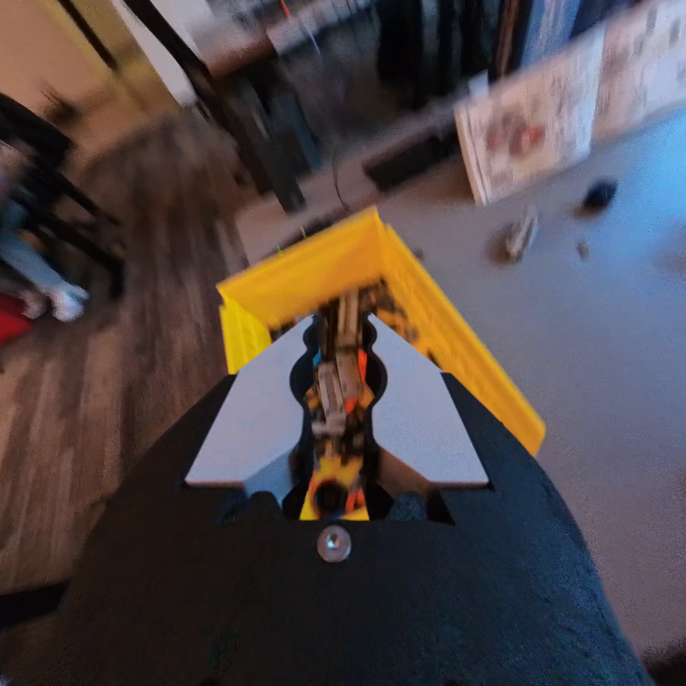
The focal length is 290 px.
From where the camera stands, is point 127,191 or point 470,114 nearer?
point 470,114

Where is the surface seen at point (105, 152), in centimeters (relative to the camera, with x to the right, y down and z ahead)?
(-287.1, -230.8, 348.5)

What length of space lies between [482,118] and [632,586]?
0.518 metres

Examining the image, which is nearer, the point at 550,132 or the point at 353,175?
the point at 550,132

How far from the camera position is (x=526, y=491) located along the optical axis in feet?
0.201

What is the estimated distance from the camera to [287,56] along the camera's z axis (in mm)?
1241

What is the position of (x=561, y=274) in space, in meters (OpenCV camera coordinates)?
(0.260, -0.081, 0.344)

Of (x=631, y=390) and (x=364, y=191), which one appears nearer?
(x=631, y=390)

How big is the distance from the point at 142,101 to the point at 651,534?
18.838 ft

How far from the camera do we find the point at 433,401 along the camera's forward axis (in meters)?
0.084

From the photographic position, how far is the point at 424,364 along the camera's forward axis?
9.8 centimetres

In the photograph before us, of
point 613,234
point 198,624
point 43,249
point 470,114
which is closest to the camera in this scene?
point 198,624

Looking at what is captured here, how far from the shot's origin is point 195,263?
182.8cm

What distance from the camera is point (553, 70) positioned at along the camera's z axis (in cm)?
35.9

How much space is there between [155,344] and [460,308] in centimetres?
166.7

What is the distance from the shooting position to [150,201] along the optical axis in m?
2.461

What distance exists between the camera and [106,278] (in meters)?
2.030

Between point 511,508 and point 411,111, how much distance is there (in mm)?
2532

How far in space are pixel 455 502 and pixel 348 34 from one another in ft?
14.071

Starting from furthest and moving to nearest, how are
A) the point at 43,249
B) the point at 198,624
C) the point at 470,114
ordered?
the point at 43,249
the point at 470,114
the point at 198,624

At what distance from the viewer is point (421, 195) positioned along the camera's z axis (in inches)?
18.87

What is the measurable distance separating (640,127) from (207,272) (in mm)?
1827

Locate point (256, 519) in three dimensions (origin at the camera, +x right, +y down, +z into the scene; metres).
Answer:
(-0.017, 0.035, 0.056)
